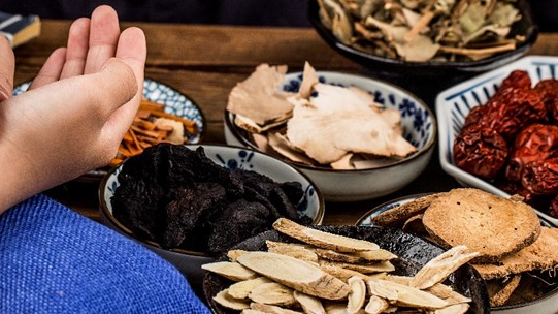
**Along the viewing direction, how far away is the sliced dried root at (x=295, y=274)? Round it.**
22 inches.

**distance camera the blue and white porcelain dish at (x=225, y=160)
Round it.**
27 inches.

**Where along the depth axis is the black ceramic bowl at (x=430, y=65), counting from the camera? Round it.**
29 inches.

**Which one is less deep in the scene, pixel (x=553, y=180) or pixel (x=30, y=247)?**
Pixel (x=30, y=247).

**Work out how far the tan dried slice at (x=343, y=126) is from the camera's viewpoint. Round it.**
28 inches.

